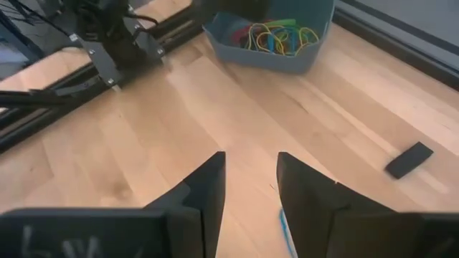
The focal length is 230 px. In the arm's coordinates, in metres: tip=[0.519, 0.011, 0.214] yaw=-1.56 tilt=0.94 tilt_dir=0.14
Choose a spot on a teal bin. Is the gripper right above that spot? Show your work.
Teal bin: pixel (311, 13)
Going straight down, the gripper lands at: (266, 235)
Gap right in the image ≈ 0.115 m
Gap up in the image ≈ 0.365 m
Image right, in the arm's axes = (cos(yaw), sin(yaw)) = (cos(-1.56), sin(-1.56)) = (0.011, -1.000)
Image up, in the arm's axes = (-sin(yaw), cos(yaw)) = (1.000, 0.011)
Move = gap right × image right + gap up × image up = 0.115 × (0.011, -1.000) + 0.365 × (1.000, 0.011) = (0.366, -0.111) m
Target = tip + move = (0.519, 0.011) + (0.366, -0.111) = (0.885, -0.100) m
Length of the move = √(0.366² + (-0.111)²) = 0.382 m
Lined up (within 0.02 m)? 0.382 ≥ 0.02, so no
